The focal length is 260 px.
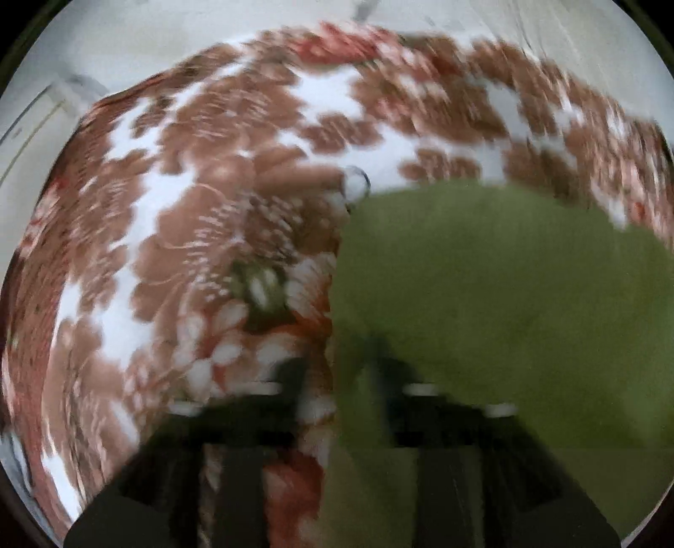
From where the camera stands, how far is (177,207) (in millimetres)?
211

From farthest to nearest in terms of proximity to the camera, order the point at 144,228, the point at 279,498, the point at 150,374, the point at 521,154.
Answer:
1. the point at 521,154
2. the point at 144,228
3. the point at 150,374
4. the point at 279,498

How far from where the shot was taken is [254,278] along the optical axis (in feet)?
0.590

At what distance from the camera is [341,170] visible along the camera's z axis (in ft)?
0.716

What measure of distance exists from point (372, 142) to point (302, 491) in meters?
0.299

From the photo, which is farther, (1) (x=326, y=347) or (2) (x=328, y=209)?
(2) (x=328, y=209)

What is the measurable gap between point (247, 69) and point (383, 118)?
24.0 centimetres

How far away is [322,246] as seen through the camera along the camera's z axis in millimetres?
188

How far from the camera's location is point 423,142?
234 mm

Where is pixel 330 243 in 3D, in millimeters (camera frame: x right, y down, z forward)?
(-9, -26, 188)

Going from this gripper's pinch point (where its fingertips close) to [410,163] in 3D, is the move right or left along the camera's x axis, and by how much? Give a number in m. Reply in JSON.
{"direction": "right", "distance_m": 0.064}

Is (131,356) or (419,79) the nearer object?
(131,356)

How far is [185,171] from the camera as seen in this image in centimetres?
22.9

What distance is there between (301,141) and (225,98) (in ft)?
0.547

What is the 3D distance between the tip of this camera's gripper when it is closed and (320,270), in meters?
0.066

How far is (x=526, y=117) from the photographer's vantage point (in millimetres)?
265

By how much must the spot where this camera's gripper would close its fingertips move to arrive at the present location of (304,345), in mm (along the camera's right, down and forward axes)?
(-24, 7, 30)

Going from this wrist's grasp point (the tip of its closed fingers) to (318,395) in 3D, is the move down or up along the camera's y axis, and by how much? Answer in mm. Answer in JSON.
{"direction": "down", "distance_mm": 36}

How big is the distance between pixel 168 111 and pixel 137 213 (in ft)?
0.669

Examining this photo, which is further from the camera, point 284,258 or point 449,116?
point 449,116

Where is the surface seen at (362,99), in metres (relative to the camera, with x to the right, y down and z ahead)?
(0.024, -0.220, 0.262)

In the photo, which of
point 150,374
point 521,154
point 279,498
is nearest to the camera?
point 279,498

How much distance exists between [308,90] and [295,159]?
13.4cm

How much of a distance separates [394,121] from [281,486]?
35.1 cm

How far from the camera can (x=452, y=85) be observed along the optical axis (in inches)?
10.55

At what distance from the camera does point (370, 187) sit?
20.9 cm

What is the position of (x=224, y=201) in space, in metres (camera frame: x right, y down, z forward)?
(-0.106, -0.070, 0.209)
